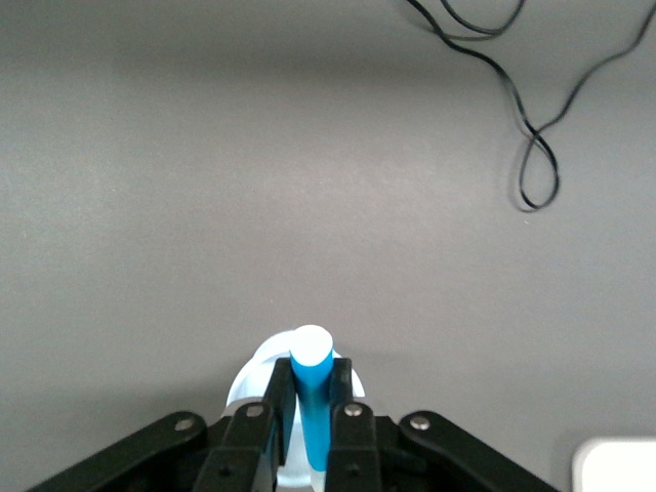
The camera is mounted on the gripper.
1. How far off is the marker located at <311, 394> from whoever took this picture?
15.4 centimeters.
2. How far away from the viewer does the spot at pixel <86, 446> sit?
32.9 centimeters.
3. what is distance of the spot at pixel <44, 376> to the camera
33.1 centimeters.
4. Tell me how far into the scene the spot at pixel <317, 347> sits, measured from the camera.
14.9 centimeters.
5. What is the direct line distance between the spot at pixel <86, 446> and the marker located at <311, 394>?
28.6 centimeters.
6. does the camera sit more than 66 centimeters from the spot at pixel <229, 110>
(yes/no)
No.
